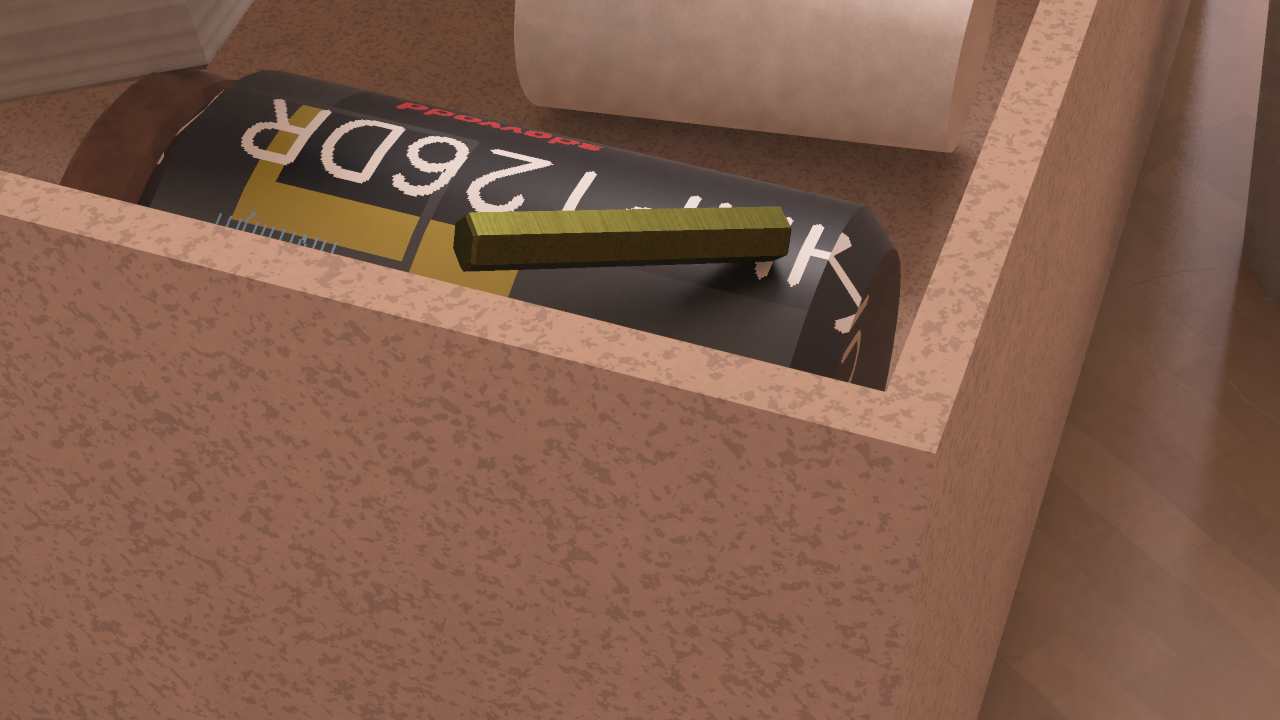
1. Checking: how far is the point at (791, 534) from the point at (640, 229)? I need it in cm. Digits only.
12.7
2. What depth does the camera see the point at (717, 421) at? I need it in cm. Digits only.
18.5
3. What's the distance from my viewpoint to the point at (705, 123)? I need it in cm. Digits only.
47.1
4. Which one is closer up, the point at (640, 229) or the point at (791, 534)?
point at (791, 534)
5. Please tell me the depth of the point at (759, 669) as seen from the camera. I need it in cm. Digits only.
20.5
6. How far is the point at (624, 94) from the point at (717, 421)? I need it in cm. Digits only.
28.5
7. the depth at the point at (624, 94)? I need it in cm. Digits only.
46.3
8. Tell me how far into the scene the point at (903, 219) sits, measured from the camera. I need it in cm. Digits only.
46.7
